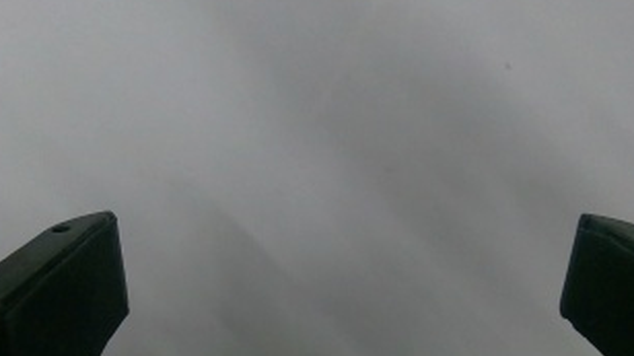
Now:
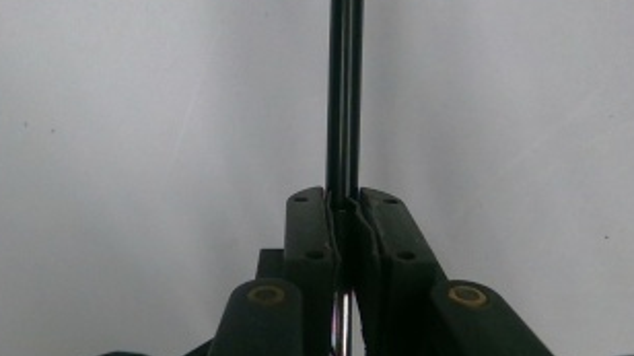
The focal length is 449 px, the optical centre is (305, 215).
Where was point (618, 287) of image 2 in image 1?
[562, 125]
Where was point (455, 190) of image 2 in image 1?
[328, 77]
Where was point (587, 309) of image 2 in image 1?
[537, 162]
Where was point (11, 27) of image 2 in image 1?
out of view
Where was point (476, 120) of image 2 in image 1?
out of view
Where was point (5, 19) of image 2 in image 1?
out of view
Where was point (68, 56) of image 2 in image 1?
out of view
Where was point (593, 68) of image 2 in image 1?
out of view
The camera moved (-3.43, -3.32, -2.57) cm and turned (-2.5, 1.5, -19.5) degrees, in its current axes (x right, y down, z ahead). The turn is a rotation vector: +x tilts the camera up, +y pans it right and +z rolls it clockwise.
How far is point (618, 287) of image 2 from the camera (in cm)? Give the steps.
In image 1: (562, 125)
Lens distortion: small
Without the rotation = (562, 125) rotated by (2.5, -1.5, 19.5) degrees = (566, 195)
Shift in y = 195 − 287 = -92 px
Pixels from centre = 195 − 215 = -20 px
Depth = (focal length × move down − pixels from centre × move ahead) / shift = (449 × (-3.32) − (-20) × (-2.57)) / (-92) = (-1490.68 − 51.4) / (-92) = -1542.08 / (-92) = 16.8 cm
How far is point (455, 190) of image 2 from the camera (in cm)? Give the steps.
In image 1: (328, 77)
Lens distortion: small
Without the rotation = (328, 77) rotated by (2.5, -1.5, 19.5) degrees = (365, 70)
Shift in y = 70 − 190 = -120 px
Pixels from centre = 70 − 215 = -145 px
Depth = (focal length × move down − pixels from centre × move ahead) / shift = (449 × (-3.32) − (-145) × (-2.57)) / (-120) = (-1490.68 − 372.65) / (-120) = -1863.33 / (-120) = 15.5 cm
